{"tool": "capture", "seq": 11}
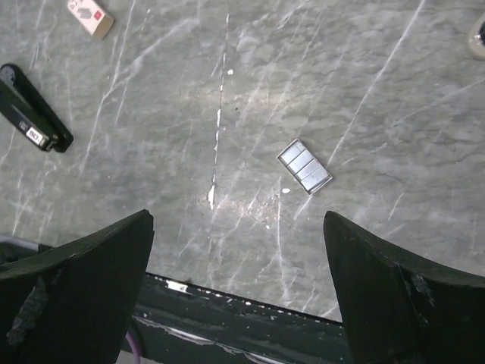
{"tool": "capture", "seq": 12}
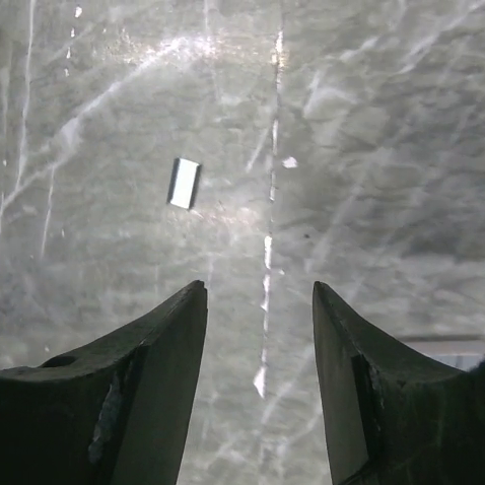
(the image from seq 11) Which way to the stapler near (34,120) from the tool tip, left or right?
left
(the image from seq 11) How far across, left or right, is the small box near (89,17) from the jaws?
187 millimeters to the left
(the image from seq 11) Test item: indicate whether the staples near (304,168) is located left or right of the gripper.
right
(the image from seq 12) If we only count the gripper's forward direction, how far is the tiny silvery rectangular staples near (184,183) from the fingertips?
81 millimeters
